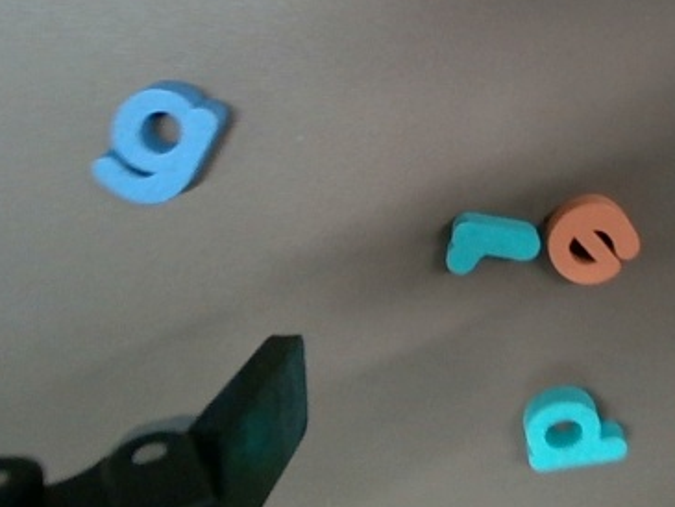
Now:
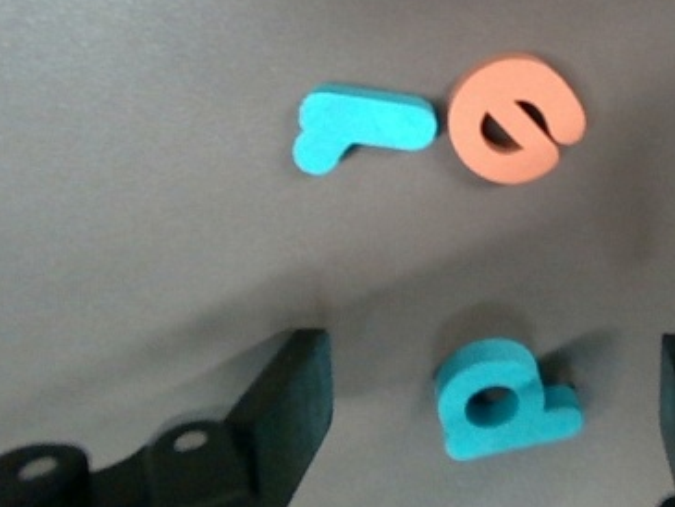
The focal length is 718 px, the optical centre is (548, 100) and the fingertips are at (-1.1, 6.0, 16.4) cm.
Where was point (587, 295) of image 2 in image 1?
[635, 359]
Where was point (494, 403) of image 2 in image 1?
[564, 432]
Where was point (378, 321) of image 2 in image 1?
[491, 372]
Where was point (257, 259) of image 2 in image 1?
[416, 328]
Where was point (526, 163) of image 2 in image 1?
[598, 271]
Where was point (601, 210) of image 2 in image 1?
[649, 302]
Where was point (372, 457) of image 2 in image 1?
[478, 467]
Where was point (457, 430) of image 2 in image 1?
[538, 449]
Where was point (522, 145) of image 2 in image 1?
[596, 259]
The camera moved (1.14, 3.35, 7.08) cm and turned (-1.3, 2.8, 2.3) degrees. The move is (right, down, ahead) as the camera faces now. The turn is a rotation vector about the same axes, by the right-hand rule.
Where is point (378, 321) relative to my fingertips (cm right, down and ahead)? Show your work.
In image 1: (491, 372)
Lens distortion: small
Without the rotation = (491, 372) rotated by (1.3, -2.8, -2.3) degrees = (467, 358)
Disparity in x = 467 - 378 = 89 px
Pixels from centre = 467 - 548 = -81 px
Depth = (focal length × move right - pixels from centre × move ahead) / disparity = (718 × 1.14 - (-81) × 7.08) / 89 = (818.52 - (-573.48)) / 89 = 1392 / 89 = 15.6 cm
Right of the camera = (x - centre x) × depth / focal length = (378 - 548) × 15.6 / 718 = -3.7 cm
Down from the camera = (y - centre y) × depth / focal length = (321 - 100) × 15.6 / 718 = 4.8 cm
Offset = (right, down, depth) - fingertips = (-3.7, 4.8, 15.6) - (-1.1, 6.0, 16.4) = (-2.6, -1.2, -0.8) cm
Would the fingertips close on that exact spot? maybe
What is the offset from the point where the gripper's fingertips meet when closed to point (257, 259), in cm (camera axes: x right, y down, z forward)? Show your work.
In image 1: (416, 328)
Lens distortion: small
Without the rotation = (416, 328) rotated by (1.3, -2.8, -2.3) degrees = (389, 318)
Disparity in x = 389 - 257 = 132 px
Pixels from centre = 389 - 548 = -159 px
Depth = (focal length × move right - pixels from centre × move ahead) / disparity = (718 × 1.14 - (-159) × 7.08) / 132 = (818.52 - (-1125.72)) / 132 = 1944.24 / 132 = 14.7 cm
Right of the camera = (x - centre x) × depth / focal length = (257 - 548) × 14.7 / 718 = -6.0 cm
Down from the camera = (y - centre y) × depth / focal length = (259 - 100) × 14.7 / 718 = 3.3 cm
Offset = (right, down, depth) - fingertips = (-6.0, 3.3, 14.7) - (-1.1, 6.0, 16.4) = (-4.9, -2.7, -1.7) cm
Would the fingertips close on that exact spot? no
